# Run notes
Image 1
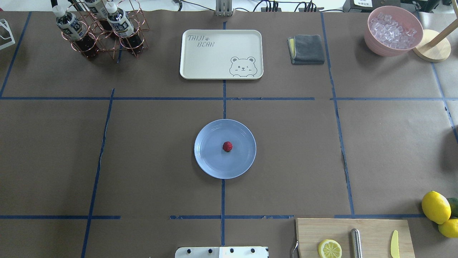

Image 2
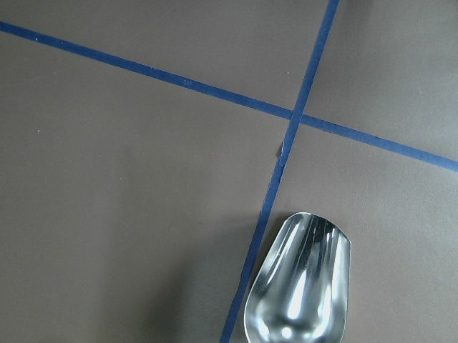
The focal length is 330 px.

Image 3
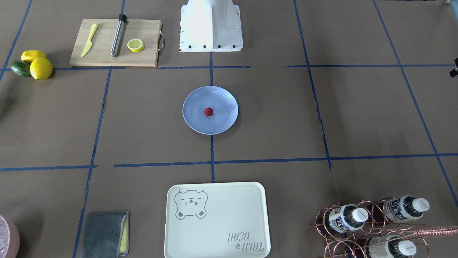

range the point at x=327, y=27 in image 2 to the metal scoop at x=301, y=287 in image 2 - 26.8 centimetres
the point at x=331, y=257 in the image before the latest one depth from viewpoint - 33.7 centimetres
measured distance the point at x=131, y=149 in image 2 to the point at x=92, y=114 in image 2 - 5.6 centimetres
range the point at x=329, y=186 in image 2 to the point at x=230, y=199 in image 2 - 10.6 centimetres
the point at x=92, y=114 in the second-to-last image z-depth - 35.1 centimetres
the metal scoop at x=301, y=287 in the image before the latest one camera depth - 33.3 centimetres
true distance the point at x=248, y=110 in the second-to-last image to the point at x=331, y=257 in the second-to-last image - 17.4 centimetres
